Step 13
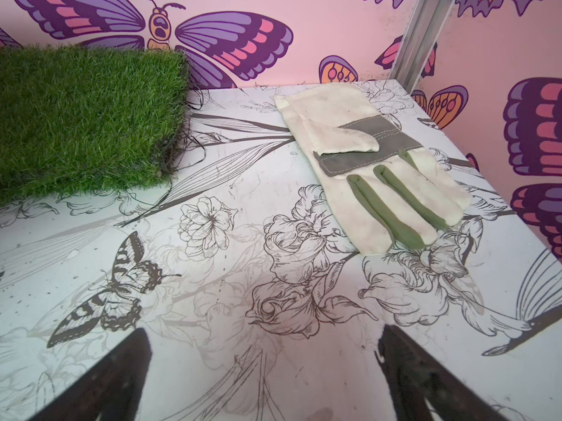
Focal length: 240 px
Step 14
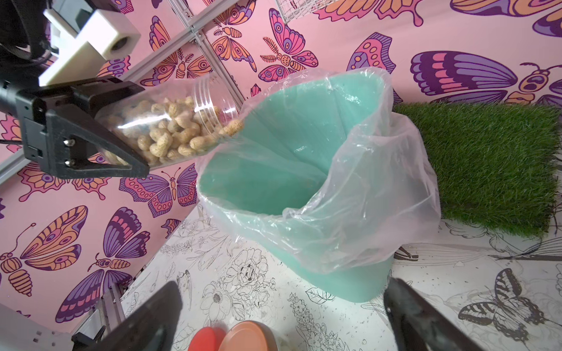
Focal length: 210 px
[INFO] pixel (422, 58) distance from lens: 41.9 centimetres.
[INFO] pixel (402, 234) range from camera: 15.9 centimetres.
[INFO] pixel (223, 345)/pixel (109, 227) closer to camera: Pixel (223, 345).
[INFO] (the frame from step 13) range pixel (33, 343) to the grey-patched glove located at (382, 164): 32.5 centimetres.
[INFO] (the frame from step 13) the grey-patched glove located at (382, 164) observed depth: 25.9 centimetres.
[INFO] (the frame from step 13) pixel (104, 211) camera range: 21.9 centimetres.
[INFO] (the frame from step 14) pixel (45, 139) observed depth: 18.3 centimetres.
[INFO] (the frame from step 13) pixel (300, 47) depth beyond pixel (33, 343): 22.8 centimetres.
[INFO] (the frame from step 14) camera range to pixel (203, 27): 67.8 centimetres.
